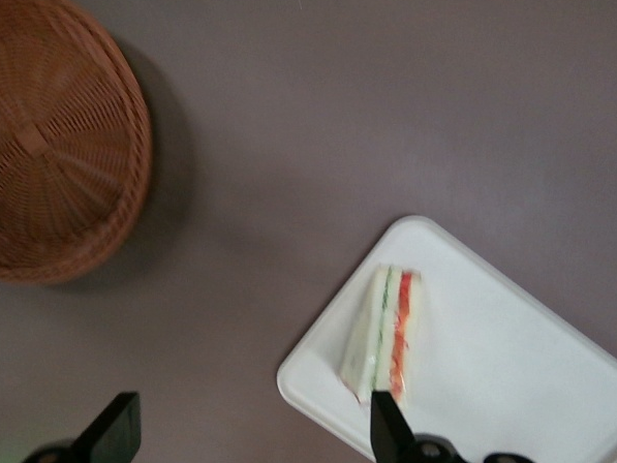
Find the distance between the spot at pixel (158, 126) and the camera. 43.4 cm
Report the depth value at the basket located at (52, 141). 42.9 cm
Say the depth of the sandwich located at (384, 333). 38.7 cm
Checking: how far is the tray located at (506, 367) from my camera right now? 44.5 cm
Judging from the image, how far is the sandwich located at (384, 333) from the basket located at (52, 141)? 40.1 cm
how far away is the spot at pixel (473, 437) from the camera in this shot 46.2 cm
